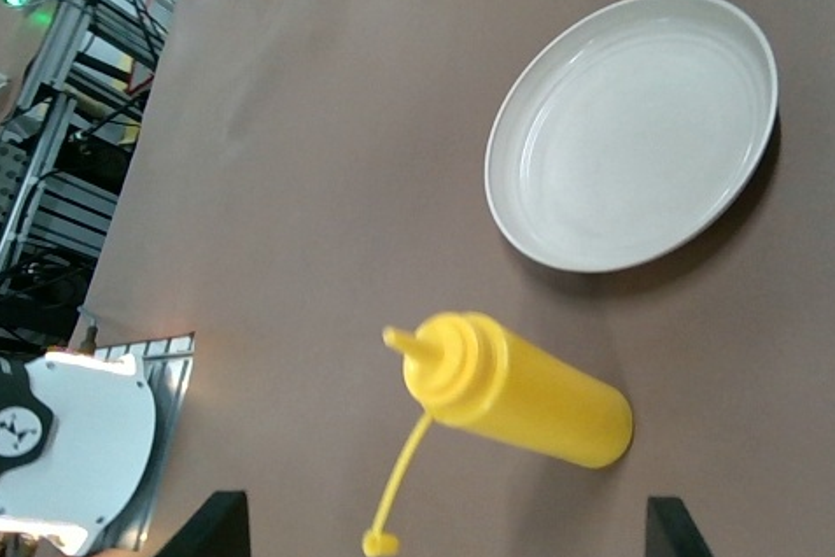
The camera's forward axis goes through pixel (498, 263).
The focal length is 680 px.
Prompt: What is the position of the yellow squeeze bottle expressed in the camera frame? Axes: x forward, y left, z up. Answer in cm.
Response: (26.1, 0.5, -4.6)

